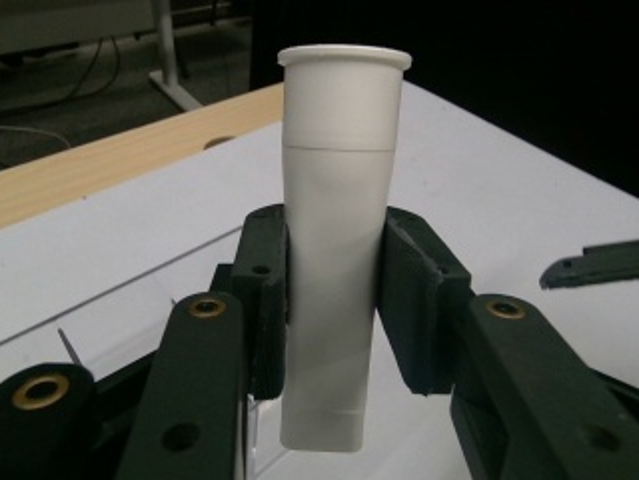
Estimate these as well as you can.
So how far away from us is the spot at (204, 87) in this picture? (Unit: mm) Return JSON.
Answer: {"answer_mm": 1690}
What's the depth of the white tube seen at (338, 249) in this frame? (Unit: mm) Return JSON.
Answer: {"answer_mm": 95}
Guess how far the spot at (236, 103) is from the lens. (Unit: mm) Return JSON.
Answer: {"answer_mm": 487}
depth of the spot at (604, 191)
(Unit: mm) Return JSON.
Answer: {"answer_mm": 421}
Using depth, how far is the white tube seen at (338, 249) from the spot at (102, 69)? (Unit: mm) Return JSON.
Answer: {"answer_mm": 1959}
